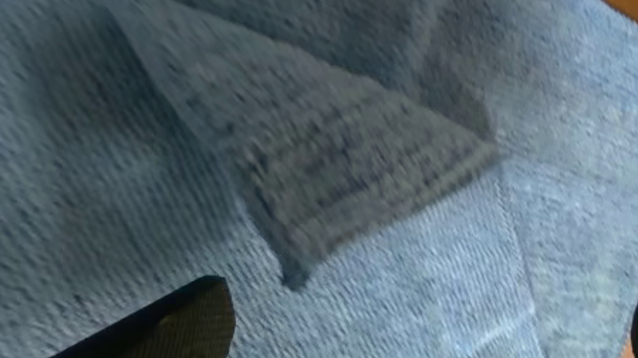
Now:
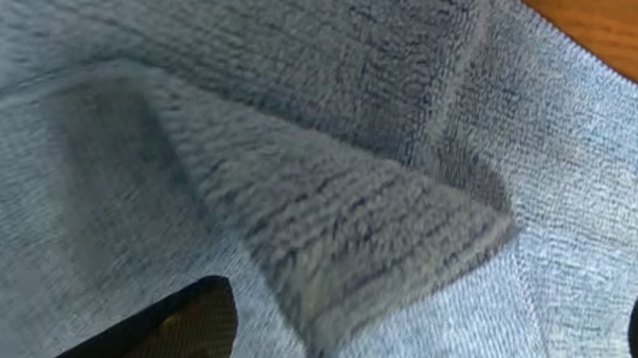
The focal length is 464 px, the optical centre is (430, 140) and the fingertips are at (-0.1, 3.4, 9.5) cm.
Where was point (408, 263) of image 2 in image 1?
[388, 179]
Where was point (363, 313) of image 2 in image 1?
[339, 227]
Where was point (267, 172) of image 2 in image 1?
[238, 79]
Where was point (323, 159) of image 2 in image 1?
[297, 72]
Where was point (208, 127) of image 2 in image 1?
[173, 31]
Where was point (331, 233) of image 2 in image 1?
[306, 143]
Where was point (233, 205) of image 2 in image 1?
[200, 107]
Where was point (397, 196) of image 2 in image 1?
[375, 113]
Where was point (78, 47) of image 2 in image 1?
out of view
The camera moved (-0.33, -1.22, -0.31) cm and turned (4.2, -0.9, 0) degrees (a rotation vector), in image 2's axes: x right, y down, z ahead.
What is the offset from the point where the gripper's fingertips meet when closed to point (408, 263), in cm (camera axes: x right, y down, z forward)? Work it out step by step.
Match in image 1: (388, 179)
Lens distortion: small
With the camera's turn undone = (388, 179) rotated by (-4.2, 0.9, 0) degrees = (395, 213)
Shift in y = 213 - 263 = -50 px
Pixels from centre = 213 - 140 = 73 px
Depth = (focal length × move down - pixels from centre × move ahead) / shift = (464 × (-1.22) - 73 × (-0.31)) / (-50) = (-566.08 - (-22.63)) / (-50) = -543.45 / (-50) = 10.9 cm
Right of the camera = (x - centre x) × depth / focal length = (408 - 430) × 10.9 / 464 = -0.5 cm
Down from the camera = (y - centre y) × depth / focal length = (263 - 140) × 10.9 / 464 = 2.9 cm
Offset = (right, down, depth) - fingertips = (-0.5, 2.9, 10.9) - (-0.1, 3.4, 9.5) = (-0.4, -0.5, 1.4) cm
If I closed now, would that point be between the fingertips? maybe
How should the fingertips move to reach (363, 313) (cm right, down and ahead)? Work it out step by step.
Match in image 1: (339, 227)
Lens distortion: small
With the camera's turn undone = (339, 227) rotated by (-4.2, 0.9, 0) degrees = (345, 262)
Shift in y = 262 - 313 = -51 px
Pixels from centre = 262 - 140 = 122 px
Depth = (focal length × move down - pixels from centre × move ahead) / shift = (464 × (-1.22) - 122 × (-0.31)) / (-51) = (-566.08 - (-37.82)) / (-51) = -528.26 / (-51) = 10.4 cm
Right of the camera = (x - centre x) × depth / focal length = (363 - 430) × 10.4 / 464 = -1.5 cm
Down from the camera = (y - centre y) × depth / focal length = (313 - 140) × 10.4 / 464 = 3.9 cm
Offset = (right, down, depth) - fingertips = (-1.5, 3.9, 10.4) - (-0.1, 3.4, 9.5) = (-1.4, 0.5, 0.9) cm
If I closed now, would that point be between the fingertips? maybe
